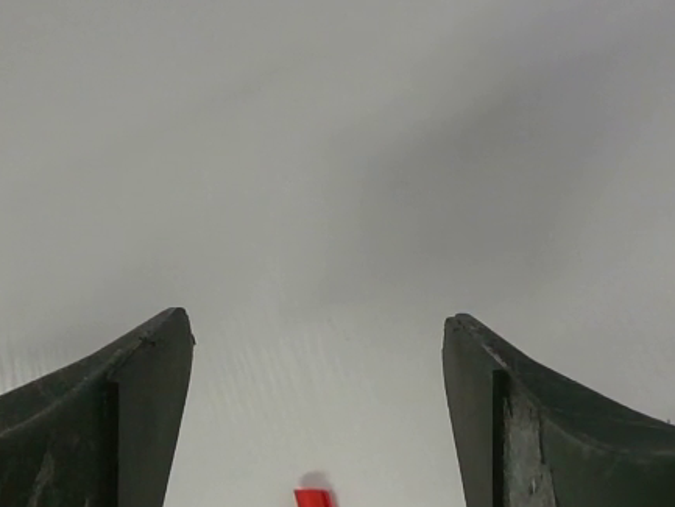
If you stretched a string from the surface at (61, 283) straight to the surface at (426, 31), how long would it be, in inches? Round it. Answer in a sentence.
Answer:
Between the surface at (61, 283) and the surface at (426, 31), the distance is 9 in.
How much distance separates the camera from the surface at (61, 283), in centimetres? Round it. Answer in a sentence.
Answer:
The camera is separated from the surface at (61, 283) by 33 cm.
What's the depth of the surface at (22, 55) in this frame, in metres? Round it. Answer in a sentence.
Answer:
From where the picture was taken, the surface at (22, 55) is about 0.37 m away.
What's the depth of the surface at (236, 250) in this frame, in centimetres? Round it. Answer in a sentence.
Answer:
The distance between the lens and the surface at (236, 250) is 32 cm.
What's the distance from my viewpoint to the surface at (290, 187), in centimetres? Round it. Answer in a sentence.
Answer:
The surface at (290, 187) sits 32 cm from the camera.
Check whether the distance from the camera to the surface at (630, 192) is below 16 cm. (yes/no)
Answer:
no
